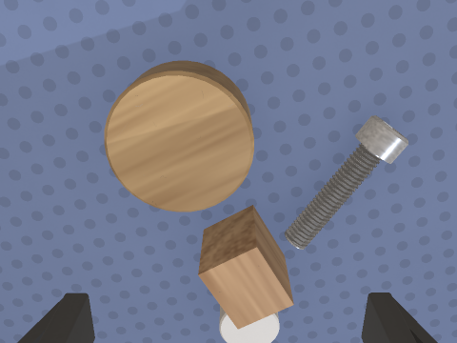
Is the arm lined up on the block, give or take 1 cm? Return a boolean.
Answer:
False
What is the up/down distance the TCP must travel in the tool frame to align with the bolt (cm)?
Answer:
In the eye-in-hand camera, the up/down gap between the gripper's aim and the bolt is 0.9 cm up.
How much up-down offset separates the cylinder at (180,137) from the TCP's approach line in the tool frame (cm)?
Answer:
Viewed through the wrist-mounted camera, the cylinder at (180,137) is displaced vertically from the gripper's boresight by 3.2 cm up.
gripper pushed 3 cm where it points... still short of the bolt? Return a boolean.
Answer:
True
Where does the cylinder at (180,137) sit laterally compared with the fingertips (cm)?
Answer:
The off-center distance of the cylinder at (180,137) from the gripper centerline is 1.8 cm to the left.
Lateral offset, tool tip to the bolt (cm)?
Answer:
Relative to the jaws, the side-to-side position of the bolt is 4.9 cm to the right.
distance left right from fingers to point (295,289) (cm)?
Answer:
The left-right offset of point (295,289) with respect to the end effector is 3.3 cm to the right.
